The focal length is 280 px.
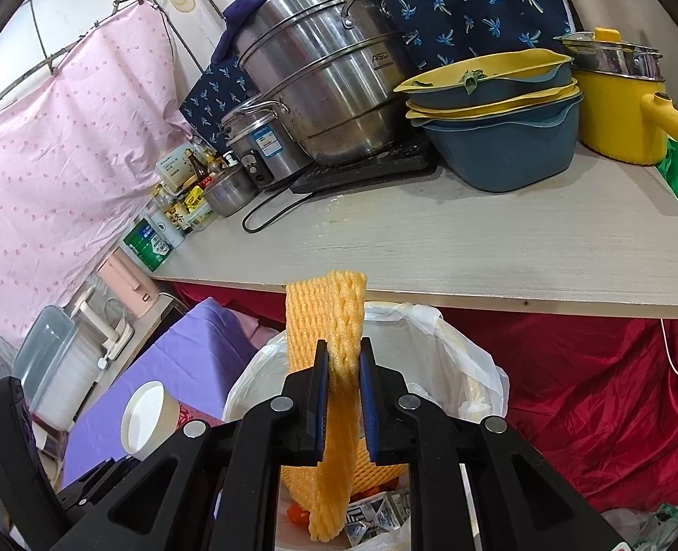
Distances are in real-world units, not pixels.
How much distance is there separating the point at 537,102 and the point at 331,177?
1.118ft

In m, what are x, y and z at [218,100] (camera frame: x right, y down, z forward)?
(-0.477, -0.693, 0.886)

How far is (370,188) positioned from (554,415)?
1.997 ft

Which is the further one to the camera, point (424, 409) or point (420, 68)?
point (420, 68)

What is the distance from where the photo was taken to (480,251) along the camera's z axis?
0.770 ft

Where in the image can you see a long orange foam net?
[328, 319]

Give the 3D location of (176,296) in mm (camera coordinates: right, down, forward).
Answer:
(-541, 67, 832)

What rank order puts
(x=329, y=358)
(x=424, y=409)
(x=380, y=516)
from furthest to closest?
(x=380, y=516) → (x=329, y=358) → (x=424, y=409)

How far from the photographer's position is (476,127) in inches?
8.55

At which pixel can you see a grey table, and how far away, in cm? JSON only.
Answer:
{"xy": [430, 242], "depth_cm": 27.7}

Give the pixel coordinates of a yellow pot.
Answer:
(622, 112)

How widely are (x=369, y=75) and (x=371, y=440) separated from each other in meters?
0.43

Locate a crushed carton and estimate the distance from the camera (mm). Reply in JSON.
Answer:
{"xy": [374, 511], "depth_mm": 156}

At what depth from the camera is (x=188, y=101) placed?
36.81 inches

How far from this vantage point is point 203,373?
0.37 m

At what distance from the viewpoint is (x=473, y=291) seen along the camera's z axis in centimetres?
20.8

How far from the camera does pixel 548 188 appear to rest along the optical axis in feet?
0.80

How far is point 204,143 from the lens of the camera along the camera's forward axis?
1140 mm

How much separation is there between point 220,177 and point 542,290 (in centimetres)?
85.6

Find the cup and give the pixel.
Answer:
[144,415]

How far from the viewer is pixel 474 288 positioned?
0.688 feet

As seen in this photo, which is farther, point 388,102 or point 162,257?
point 162,257
